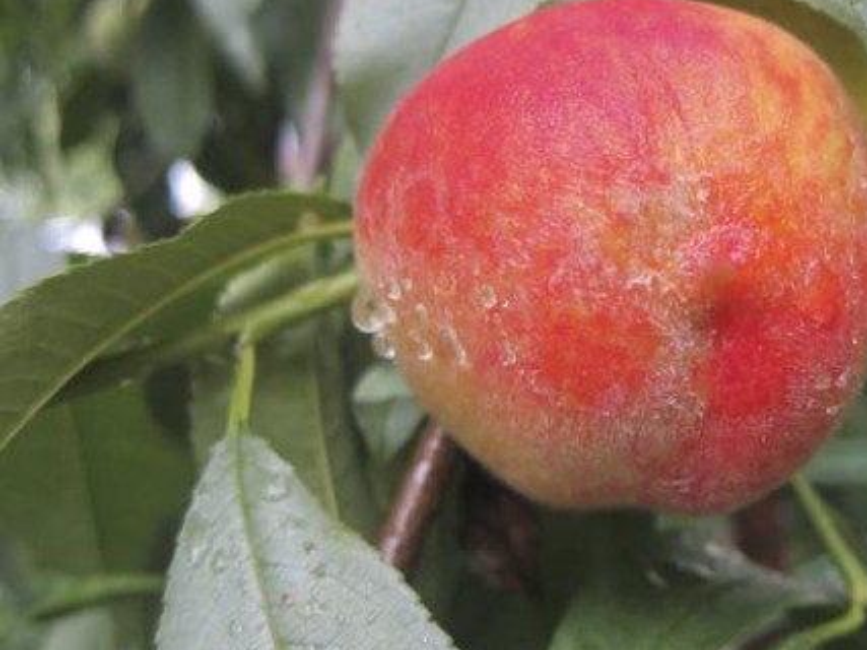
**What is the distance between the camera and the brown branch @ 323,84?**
Around 0.47 metres.

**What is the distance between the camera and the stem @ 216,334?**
Around 0.34 metres.

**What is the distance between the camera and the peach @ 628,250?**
Around 0.28 metres.

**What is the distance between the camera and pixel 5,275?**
Around 0.38 metres.

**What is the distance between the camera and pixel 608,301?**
Around 0.28 metres.

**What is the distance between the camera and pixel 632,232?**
Around 0.28 metres.

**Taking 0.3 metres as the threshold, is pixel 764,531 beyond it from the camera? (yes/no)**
yes

